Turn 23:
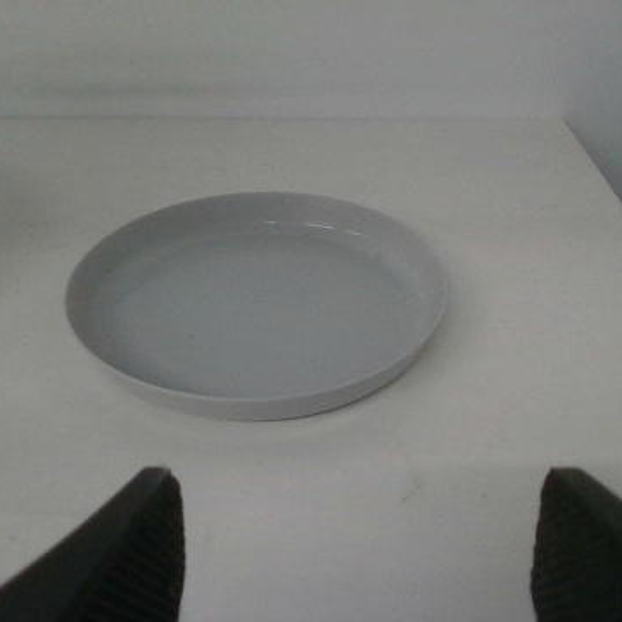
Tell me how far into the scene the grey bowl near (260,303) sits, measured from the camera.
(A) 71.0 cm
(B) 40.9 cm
(B)
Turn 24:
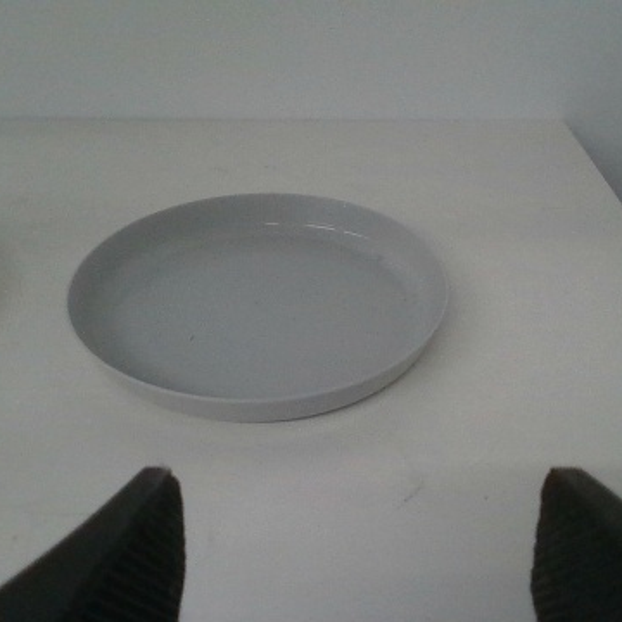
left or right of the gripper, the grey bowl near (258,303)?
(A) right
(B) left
(B)
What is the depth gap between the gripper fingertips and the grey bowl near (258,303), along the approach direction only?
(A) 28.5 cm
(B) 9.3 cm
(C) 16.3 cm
(A)
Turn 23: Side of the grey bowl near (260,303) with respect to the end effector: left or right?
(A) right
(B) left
(B)
